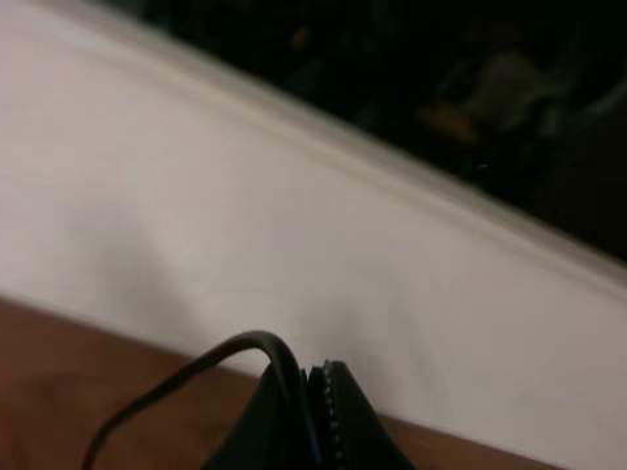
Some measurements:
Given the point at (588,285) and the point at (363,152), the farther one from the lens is the point at (588,285).
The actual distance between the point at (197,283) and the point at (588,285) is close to 49.1 cm.
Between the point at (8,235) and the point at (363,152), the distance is 41.5 cm.
